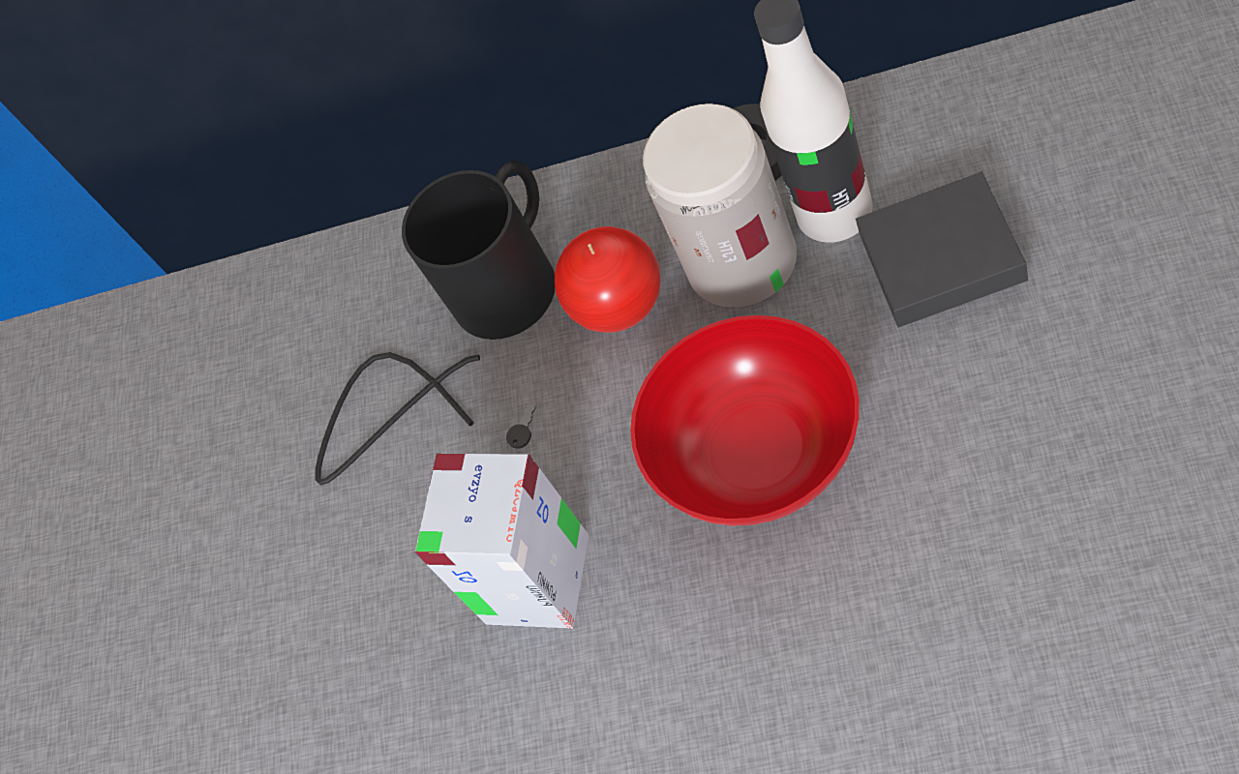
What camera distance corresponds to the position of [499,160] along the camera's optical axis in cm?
175.3

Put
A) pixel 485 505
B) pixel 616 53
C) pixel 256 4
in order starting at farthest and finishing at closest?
pixel 616 53 → pixel 256 4 → pixel 485 505

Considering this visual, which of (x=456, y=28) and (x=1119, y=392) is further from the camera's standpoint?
(x=456, y=28)

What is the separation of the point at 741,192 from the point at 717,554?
255mm

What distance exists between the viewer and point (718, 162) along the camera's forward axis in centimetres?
109.4

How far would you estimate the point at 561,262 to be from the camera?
119.5 centimetres

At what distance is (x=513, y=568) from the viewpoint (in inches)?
40.47

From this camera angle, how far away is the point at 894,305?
1.15 metres

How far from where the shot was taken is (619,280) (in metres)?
1.17

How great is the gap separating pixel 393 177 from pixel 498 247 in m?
0.62

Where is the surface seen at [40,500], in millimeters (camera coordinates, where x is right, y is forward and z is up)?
(-481, 1312, -94)

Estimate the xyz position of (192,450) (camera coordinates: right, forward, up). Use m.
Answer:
(-0.349, 1.293, -0.052)

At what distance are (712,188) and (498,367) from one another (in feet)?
0.84

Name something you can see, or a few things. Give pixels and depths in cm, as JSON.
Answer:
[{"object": "key", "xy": [521, 430], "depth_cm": 120.9}]

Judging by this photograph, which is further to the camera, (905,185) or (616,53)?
(616,53)

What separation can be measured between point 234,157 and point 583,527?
2.499 feet

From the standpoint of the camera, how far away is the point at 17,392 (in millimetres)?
1377

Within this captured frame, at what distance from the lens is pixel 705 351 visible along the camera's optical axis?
3.795 ft
